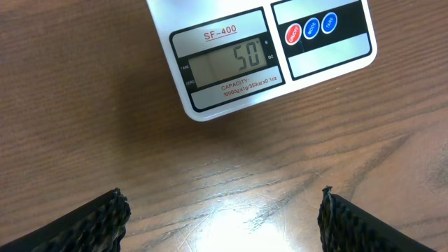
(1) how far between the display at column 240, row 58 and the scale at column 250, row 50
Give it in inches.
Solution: 0.4 inches
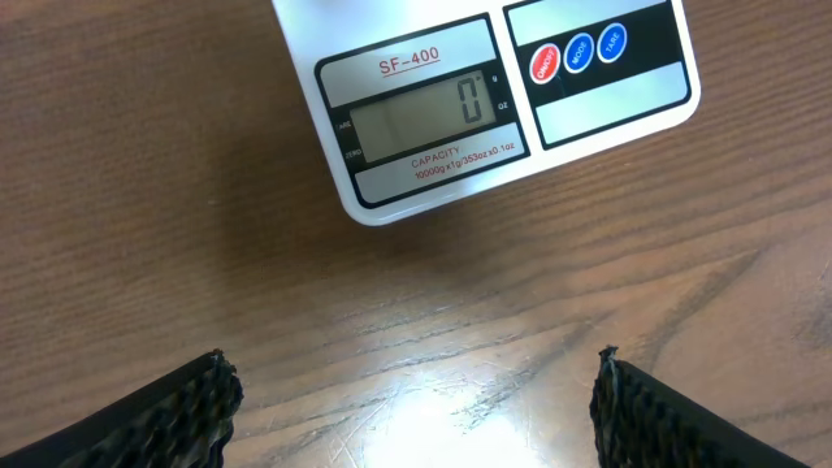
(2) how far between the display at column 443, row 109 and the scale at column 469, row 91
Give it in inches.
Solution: 0.5 inches
